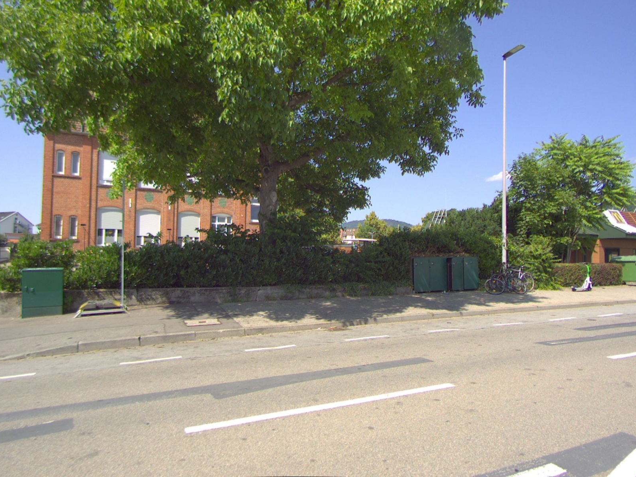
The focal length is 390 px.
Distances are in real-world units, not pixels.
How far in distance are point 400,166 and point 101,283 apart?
11.0 m

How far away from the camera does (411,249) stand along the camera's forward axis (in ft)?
48.7

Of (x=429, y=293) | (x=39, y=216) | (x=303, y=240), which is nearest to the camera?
(x=303, y=240)

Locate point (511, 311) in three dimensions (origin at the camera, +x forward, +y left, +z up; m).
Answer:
(10.98, -5.30, -1.92)

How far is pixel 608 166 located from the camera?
19.2 meters

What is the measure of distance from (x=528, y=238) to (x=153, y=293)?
53.9 ft

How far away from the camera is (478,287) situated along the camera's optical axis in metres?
15.1

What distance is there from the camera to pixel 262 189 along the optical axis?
1251cm

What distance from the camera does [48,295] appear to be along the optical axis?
861 centimetres

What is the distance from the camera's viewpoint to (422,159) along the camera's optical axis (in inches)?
579

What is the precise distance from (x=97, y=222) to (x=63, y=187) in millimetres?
3091

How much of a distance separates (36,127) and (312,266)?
7798mm

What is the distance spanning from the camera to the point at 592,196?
1893 centimetres

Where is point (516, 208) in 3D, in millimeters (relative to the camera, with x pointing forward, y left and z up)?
(19833, -9744, 1413)

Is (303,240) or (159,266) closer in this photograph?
(159,266)

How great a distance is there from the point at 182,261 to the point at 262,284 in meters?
2.34

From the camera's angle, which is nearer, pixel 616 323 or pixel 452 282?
pixel 616 323

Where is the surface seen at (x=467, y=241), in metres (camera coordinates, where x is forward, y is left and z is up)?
(15.35, -5.73, -0.12)

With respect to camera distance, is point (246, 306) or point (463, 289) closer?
point (246, 306)

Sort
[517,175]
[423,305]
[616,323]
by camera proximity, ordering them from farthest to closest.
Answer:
[517,175] → [423,305] → [616,323]

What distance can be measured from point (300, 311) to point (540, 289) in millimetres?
10234

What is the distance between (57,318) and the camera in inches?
331

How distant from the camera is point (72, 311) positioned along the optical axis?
9020 millimetres
